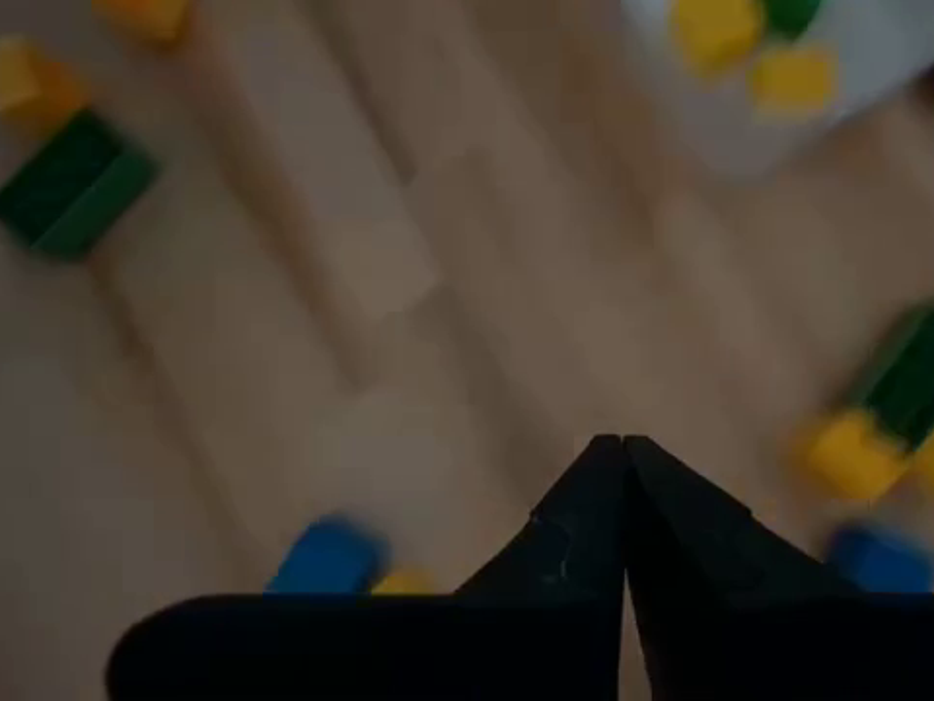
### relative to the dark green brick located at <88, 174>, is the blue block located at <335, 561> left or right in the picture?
right

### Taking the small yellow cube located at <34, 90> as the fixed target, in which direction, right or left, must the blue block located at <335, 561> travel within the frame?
left

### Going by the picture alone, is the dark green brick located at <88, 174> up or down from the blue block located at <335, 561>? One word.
up

